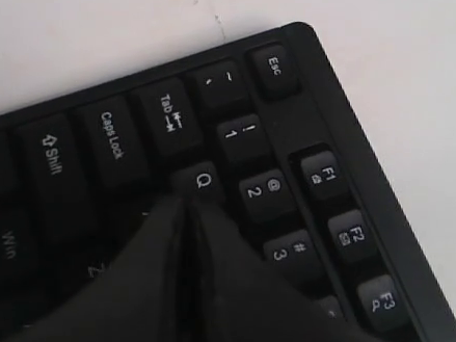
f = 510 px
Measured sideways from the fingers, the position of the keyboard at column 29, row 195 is 4.5 centimetres left.
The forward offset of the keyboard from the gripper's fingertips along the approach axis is 3.2 centimetres.
